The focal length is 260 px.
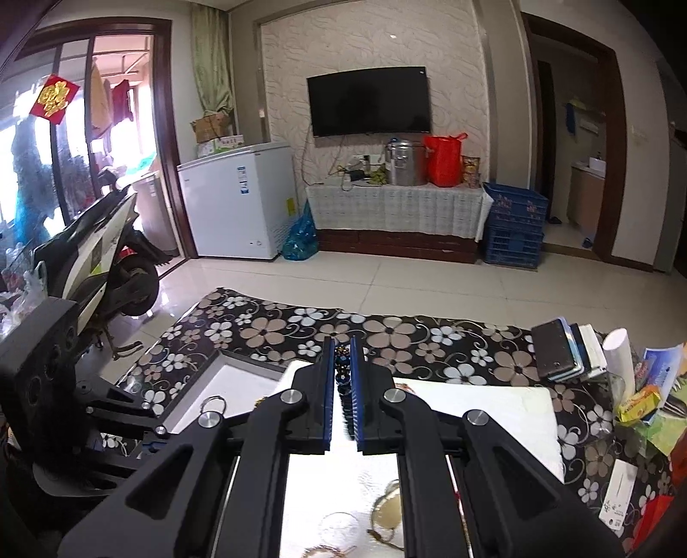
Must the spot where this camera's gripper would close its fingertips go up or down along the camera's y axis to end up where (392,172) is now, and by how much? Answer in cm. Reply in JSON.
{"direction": "up", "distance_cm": 73.0}

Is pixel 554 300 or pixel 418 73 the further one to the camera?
pixel 418 73

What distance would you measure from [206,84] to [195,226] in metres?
1.297

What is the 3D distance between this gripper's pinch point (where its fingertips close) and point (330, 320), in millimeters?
428

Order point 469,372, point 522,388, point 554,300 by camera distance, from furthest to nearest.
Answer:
point 554,300, point 469,372, point 522,388

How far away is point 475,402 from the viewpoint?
0.806ft

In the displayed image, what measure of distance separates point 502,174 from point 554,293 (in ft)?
3.000

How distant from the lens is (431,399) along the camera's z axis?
10.21 inches

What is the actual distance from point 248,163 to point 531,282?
1.956m

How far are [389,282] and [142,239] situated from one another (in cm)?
147.8

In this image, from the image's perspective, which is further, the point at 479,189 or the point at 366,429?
the point at 479,189

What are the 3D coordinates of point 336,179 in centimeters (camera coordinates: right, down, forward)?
(-2.0, -73.2, 179.5)

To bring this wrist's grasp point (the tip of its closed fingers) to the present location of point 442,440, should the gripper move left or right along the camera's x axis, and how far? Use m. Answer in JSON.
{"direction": "right", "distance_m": 0.028}

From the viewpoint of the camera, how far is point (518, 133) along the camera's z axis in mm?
1317

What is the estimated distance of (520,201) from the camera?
131.3 cm

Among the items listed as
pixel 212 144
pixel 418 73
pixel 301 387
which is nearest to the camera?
pixel 301 387

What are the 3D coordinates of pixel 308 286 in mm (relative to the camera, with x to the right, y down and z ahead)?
(-184, 26, 1536)

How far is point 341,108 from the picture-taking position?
1.656 meters

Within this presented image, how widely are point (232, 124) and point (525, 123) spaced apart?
2.378 meters

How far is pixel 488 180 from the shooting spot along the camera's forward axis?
5.248 feet

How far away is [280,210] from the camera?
186.3 centimetres

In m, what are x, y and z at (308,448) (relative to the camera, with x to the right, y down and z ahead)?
(-0.009, 0.048, 0.065)

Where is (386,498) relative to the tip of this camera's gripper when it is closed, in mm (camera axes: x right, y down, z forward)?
(39, 151, 40)

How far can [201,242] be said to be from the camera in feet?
6.506

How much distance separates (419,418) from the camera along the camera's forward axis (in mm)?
64

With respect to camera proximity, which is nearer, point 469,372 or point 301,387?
point 301,387

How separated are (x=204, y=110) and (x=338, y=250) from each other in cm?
176.5
